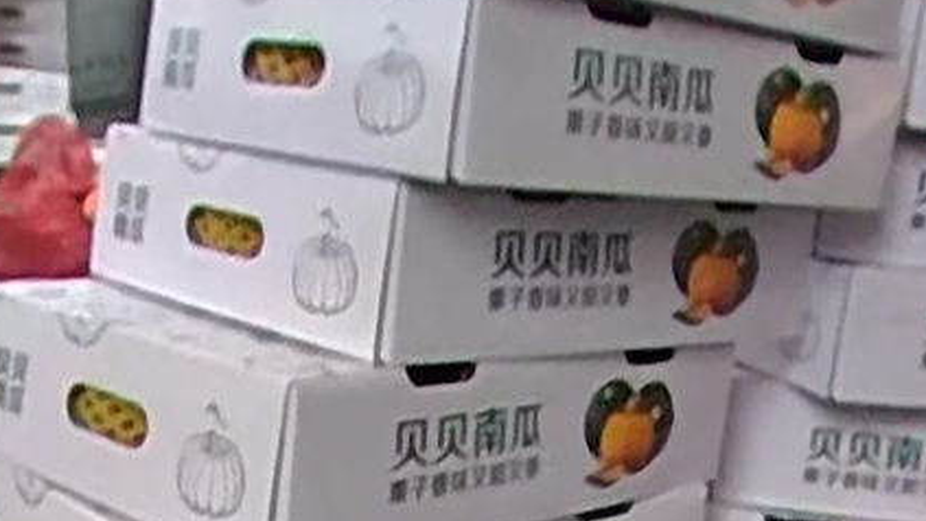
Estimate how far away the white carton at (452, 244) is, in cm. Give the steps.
Endpoints: (95, 225), (790, 312)
Physical span ≈ 41.4 cm
Apparent span = √((790 − 95)² + (312 − 225)²) = 700 px
Focal length ≈ 1370 px
Depth = focal length × physical span / apparent span = 1370 × 41.4 / 700 = 81.0 cm
